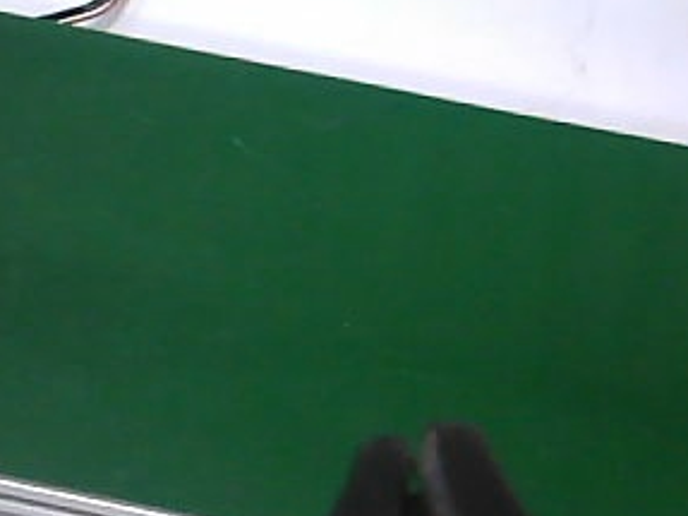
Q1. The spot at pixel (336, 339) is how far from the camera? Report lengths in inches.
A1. 12.6 inches.

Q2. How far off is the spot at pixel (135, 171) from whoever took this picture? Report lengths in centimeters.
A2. 35.0 centimeters.

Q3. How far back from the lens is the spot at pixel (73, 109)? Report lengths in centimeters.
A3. 36.2 centimeters.

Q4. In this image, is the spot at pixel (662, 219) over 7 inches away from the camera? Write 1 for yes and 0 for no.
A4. 1

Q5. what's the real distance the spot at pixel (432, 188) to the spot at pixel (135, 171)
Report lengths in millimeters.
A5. 88 millimeters.

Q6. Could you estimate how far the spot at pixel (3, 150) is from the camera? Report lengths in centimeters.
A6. 35.4 centimeters.

